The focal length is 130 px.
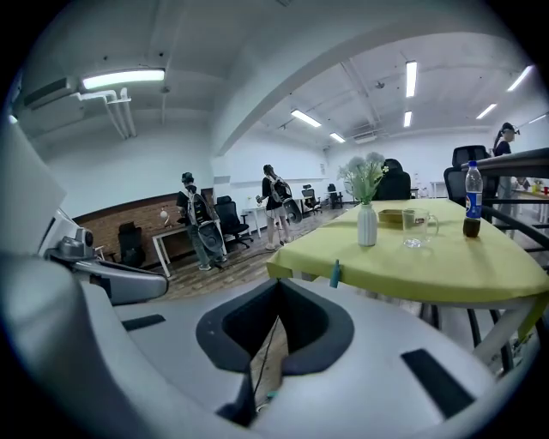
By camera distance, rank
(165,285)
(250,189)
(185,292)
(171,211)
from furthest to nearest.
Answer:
(250,189) > (171,211) > (185,292) > (165,285)

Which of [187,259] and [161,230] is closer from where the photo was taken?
[161,230]

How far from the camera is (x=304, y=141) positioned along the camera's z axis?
566.4cm

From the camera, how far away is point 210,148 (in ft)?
10.057

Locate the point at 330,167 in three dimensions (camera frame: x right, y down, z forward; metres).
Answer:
(2.989, -2.663, 6.627)

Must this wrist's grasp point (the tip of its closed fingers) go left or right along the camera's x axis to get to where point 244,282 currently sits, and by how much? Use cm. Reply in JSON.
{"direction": "left", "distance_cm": 41.1}

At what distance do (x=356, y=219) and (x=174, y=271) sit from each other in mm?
3040

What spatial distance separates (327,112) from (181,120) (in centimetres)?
466.1

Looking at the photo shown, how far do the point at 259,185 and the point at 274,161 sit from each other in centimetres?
116.8

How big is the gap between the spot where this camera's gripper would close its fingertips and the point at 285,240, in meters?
2.816

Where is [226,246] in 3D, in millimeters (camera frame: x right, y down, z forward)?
(-1228, 748, 3015)

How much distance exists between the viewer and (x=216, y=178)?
10.010 feet

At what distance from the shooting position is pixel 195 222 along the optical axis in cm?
189.7

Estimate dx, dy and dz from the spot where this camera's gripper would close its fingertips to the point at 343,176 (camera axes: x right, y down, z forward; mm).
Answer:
(253, -199, 329)

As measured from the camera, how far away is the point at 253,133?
383.3 centimetres

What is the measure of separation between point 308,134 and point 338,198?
11.747 feet

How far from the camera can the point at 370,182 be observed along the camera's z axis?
0.350 m

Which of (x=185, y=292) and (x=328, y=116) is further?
(x=328, y=116)

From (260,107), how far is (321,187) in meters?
5.862

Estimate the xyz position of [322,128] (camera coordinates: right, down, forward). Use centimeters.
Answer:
(194.3, -373.5, 476.0)

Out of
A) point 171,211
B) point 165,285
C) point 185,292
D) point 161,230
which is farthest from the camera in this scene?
point 171,211

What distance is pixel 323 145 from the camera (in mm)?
6346

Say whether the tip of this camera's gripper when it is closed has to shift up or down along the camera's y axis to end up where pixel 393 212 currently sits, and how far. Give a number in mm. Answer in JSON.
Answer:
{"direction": "up", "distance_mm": 72}

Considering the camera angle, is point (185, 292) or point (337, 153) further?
point (337, 153)

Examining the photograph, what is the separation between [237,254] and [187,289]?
3.996 ft

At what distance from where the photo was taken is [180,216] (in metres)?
2.739

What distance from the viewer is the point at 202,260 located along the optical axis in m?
2.045
